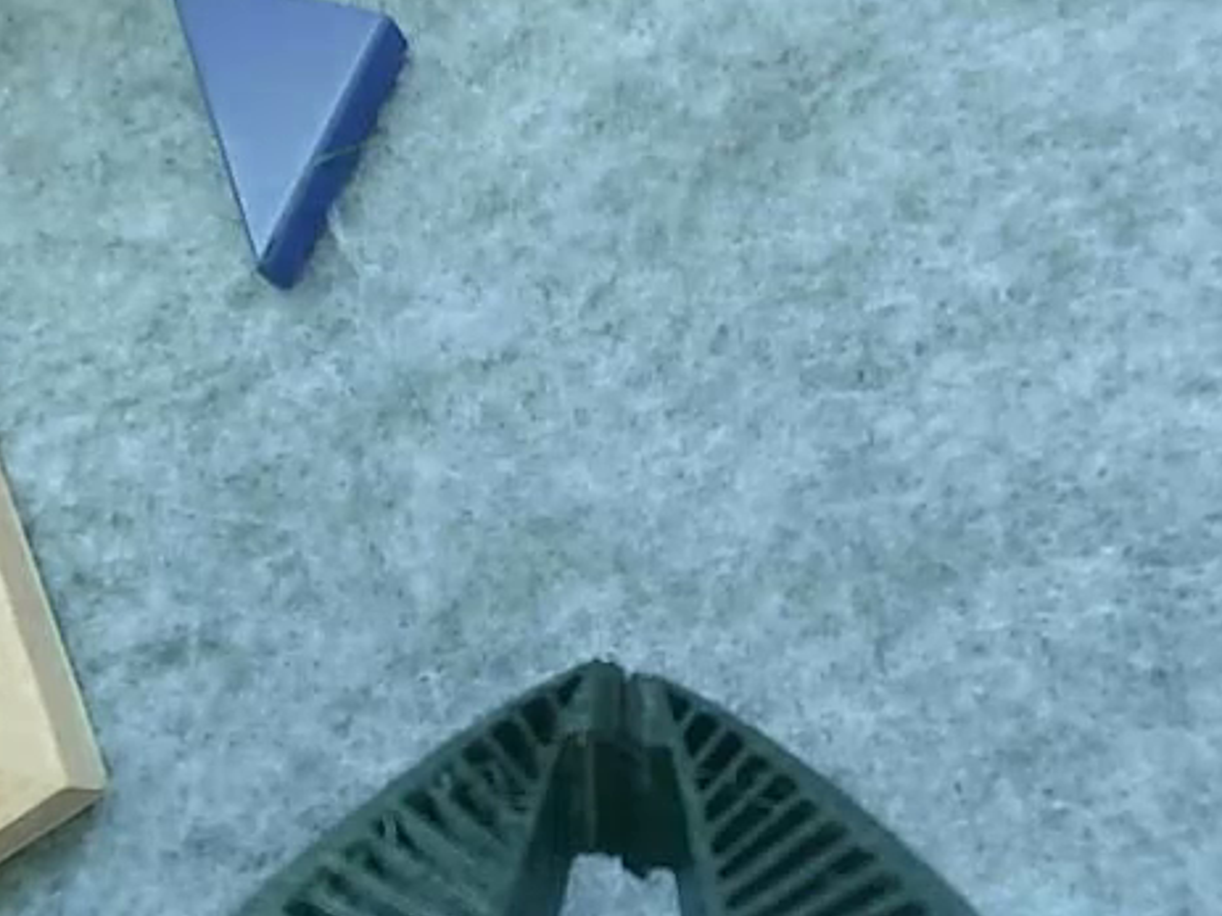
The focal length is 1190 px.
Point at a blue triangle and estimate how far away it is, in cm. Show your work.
Location: (294, 69)
Edges: (218, 133), (394, 78)
Size in the image = sqrt((394 - 218)^2 + (133 - 78)^2) = 184 px
Actual size ≈ 2.9 cm
Distance from the camera = focal length * actual size / size in the image = 1190 * 2.9 / 184 = 18.8 cm
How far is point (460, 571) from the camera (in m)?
0.167
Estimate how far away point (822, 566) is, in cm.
15.6
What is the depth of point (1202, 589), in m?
0.144
